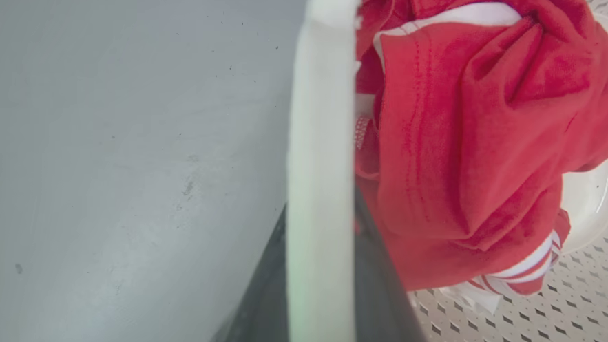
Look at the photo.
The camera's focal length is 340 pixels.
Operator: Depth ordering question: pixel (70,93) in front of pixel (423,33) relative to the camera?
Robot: no
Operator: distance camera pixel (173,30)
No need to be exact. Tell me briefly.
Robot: In camera coordinates, pixel (173,30) has a depth of 46 centimeters.
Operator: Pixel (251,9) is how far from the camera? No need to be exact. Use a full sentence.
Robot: From where the picture was taken, pixel (251,9) is about 47 centimeters away.
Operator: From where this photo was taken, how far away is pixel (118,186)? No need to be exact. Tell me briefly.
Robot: The image puts pixel (118,186) at a depth of 45 centimeters.
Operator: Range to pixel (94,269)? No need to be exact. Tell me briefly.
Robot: Pixel (94,269) is at a depth of 46 centimeters.
